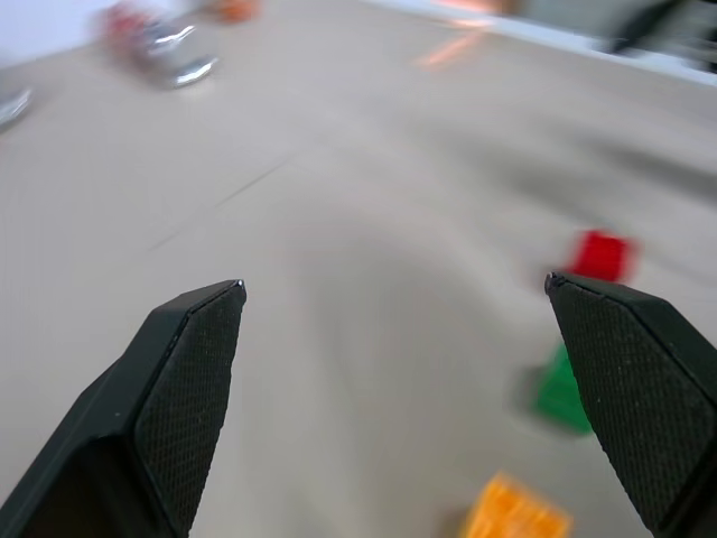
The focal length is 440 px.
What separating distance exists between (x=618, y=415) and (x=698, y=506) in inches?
0.63

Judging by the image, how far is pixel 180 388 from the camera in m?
0.067

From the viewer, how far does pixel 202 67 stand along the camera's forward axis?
0.481 meters

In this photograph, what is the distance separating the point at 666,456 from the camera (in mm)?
64

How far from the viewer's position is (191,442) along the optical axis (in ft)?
0.226

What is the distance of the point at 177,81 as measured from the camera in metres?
0.467

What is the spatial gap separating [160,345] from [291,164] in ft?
1.072

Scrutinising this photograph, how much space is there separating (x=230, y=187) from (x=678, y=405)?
1.103 ft

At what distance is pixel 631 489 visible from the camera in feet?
0.231

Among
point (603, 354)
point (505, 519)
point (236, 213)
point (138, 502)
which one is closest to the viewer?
point (138, 502)

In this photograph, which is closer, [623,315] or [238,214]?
[623,315]

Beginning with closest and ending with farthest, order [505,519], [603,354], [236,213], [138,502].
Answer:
[138,502]
[603,354]
[505,519]
[236,213]

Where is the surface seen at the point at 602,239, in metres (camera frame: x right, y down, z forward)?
(0.148, -0.018, 0.267)

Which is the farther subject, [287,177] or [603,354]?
[287,177]

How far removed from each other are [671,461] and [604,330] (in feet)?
0.078

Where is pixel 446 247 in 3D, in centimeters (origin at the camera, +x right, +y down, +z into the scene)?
(6.0, -1.5, 30.9)

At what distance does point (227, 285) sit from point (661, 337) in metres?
0.080

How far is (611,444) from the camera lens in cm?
7.6

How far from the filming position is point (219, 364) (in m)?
0.083

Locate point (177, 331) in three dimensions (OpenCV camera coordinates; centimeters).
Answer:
(-2.9, 1.0, 7.0)

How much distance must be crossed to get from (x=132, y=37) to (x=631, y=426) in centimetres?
56.0

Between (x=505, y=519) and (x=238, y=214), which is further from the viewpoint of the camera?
(x=238, y=214)

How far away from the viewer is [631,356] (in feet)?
0.236
